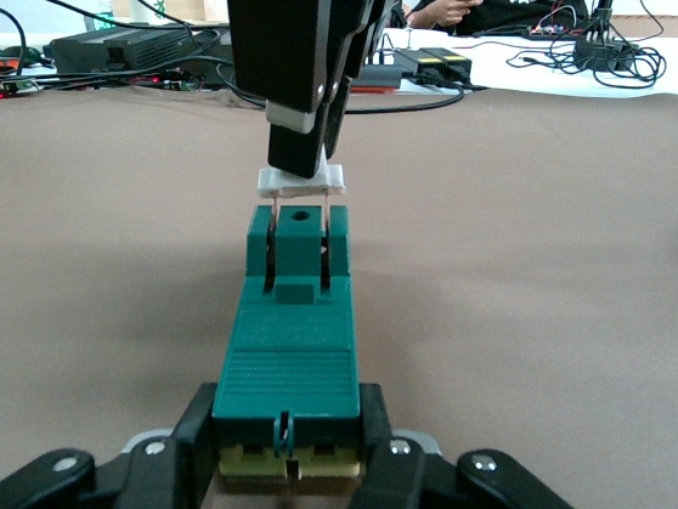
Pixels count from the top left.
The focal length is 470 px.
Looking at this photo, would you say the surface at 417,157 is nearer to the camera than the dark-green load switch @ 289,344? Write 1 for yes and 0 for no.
0
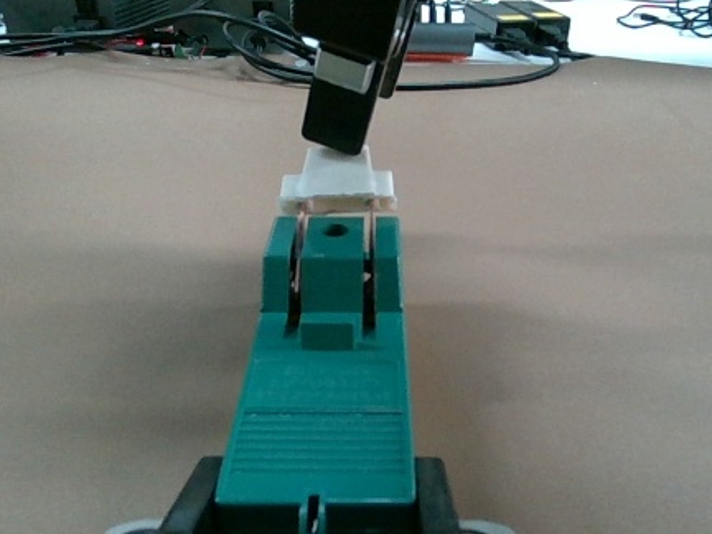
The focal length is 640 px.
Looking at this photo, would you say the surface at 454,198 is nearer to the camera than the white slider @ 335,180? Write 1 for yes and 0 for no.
0
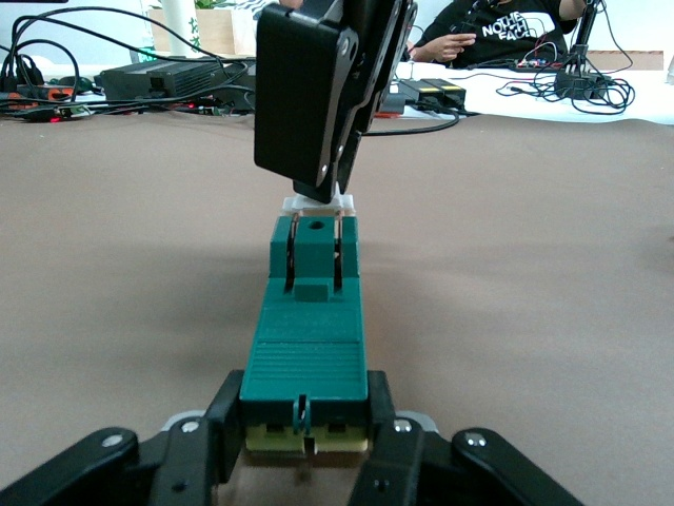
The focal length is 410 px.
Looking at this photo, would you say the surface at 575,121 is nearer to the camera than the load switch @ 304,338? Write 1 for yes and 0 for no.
0
